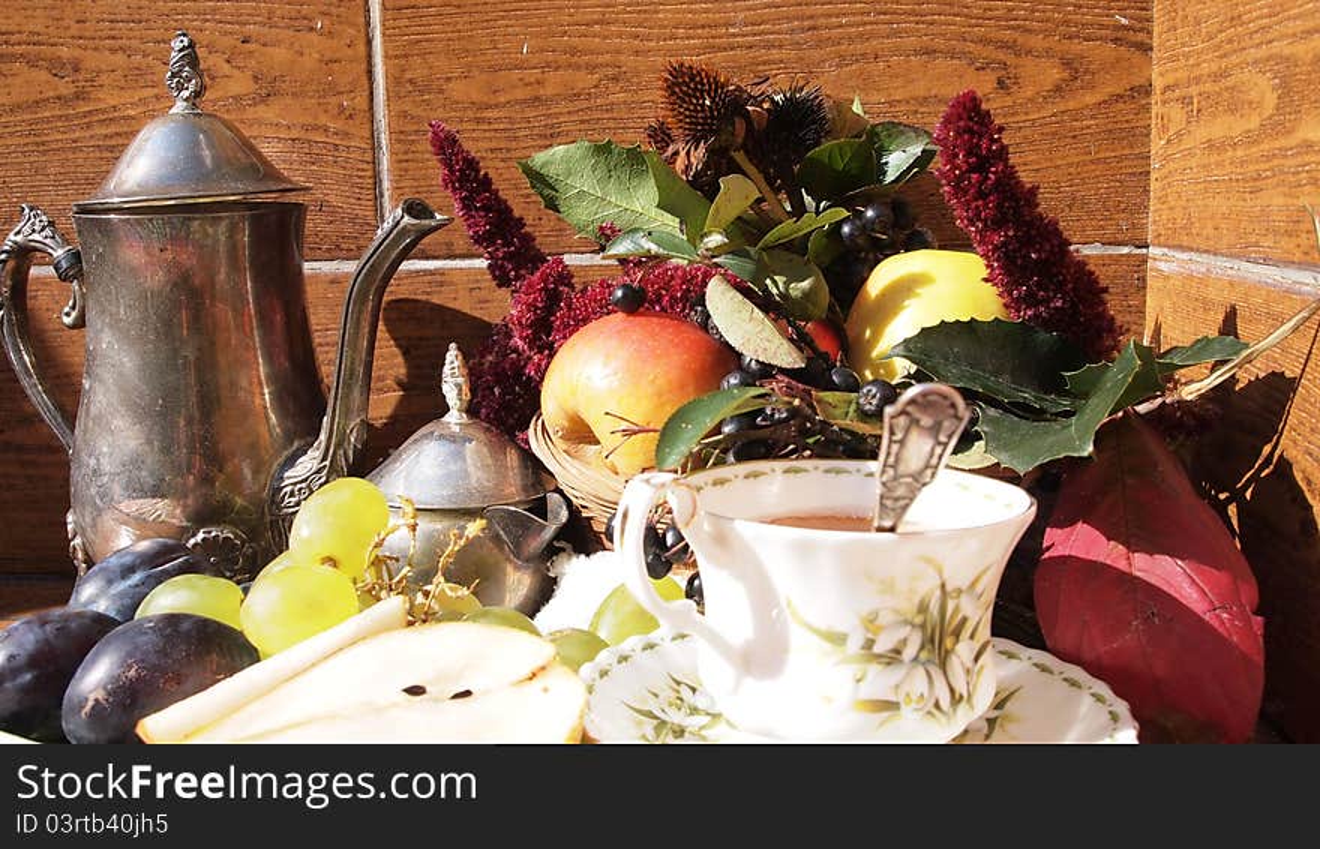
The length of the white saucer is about 0.14 m.
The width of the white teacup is 0.09 m.
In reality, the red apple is 0.06 m wide.
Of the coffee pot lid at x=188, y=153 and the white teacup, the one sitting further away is the coffee pot lid.
